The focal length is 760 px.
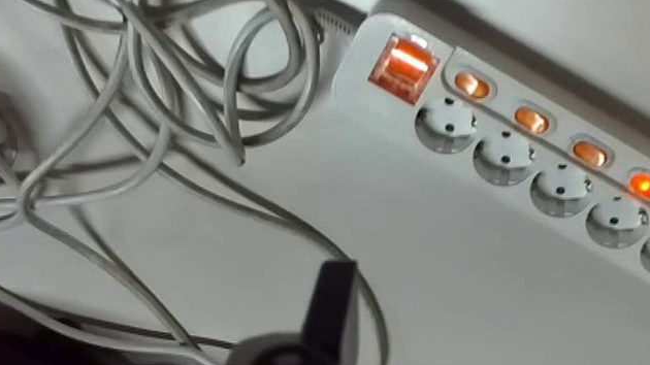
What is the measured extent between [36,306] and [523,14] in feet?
1.62

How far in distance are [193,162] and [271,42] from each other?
0.12 meters

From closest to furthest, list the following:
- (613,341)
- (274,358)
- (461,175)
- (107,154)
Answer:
1. (274,358)
2. (461,175)
3. (613,341)
4. (107,154)

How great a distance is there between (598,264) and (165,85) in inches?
13.08

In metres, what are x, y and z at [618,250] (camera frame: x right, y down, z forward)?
(0.193, 0.044, 0.477)

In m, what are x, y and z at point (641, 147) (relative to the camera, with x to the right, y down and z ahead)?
(0.193, -0.021, 0.443)

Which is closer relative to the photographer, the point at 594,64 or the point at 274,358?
the point at 274,358

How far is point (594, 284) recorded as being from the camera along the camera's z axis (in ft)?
1.76

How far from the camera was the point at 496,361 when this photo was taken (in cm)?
60.1

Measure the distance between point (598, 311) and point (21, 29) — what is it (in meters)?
0.46

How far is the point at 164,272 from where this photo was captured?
25.39 inches

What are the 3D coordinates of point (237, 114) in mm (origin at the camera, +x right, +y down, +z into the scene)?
(-59, -47, 541)

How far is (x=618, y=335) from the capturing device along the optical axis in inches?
21.87

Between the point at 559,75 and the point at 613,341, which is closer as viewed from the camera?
the point at 559,75

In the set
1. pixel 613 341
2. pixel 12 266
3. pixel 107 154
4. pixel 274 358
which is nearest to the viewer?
pixel 274 358

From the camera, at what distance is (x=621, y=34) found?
17.34 inches

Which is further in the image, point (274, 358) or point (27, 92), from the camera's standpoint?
point (27, 92)

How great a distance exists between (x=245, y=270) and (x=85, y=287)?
150mm

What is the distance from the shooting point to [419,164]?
20.73 inches

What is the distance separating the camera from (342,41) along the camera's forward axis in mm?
482

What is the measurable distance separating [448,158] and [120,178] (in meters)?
0.27

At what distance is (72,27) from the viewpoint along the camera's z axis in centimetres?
54.4

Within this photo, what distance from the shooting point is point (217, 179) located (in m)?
0.58
